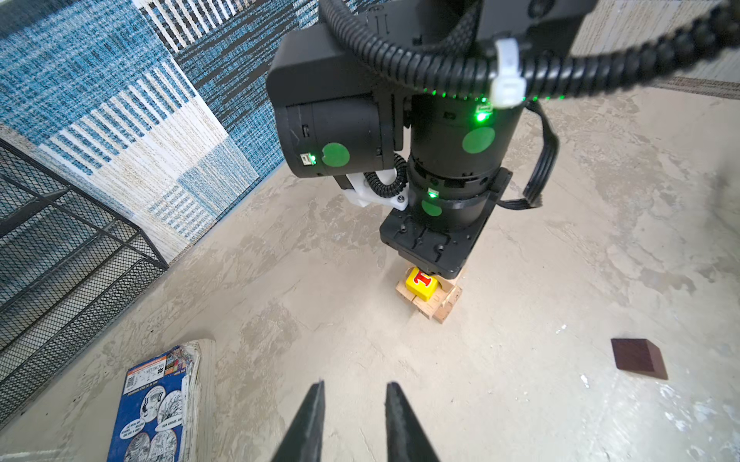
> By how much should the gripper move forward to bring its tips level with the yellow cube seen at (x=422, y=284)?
17.0 centimeters along the approach axis.
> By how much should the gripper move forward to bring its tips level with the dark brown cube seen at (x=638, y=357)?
11.5 centimeters along the approach axis.
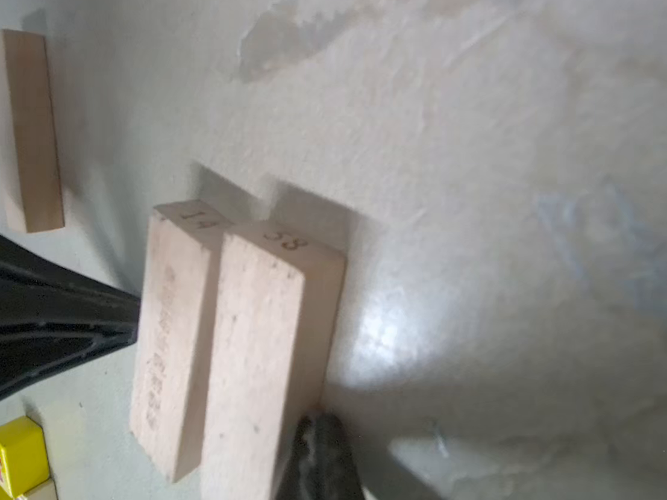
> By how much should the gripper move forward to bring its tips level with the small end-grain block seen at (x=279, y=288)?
0.7 centimeters along the approach axis.
